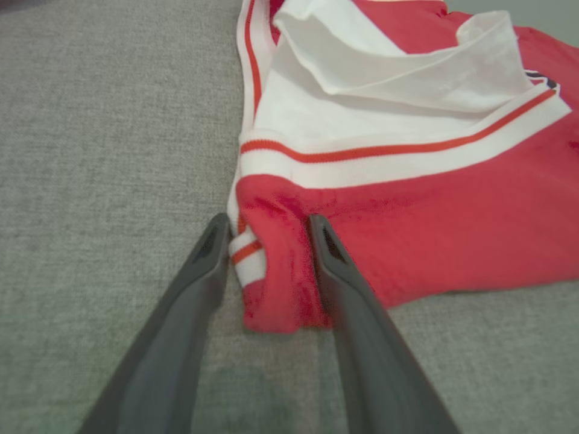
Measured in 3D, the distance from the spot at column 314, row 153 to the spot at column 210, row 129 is 0.042 meters.
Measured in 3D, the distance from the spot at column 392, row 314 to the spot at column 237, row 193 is 0.064 meters.
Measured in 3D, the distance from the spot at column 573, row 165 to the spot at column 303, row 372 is 0.164 meters.
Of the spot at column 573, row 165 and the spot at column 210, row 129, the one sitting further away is the spot at column 573, row 165.
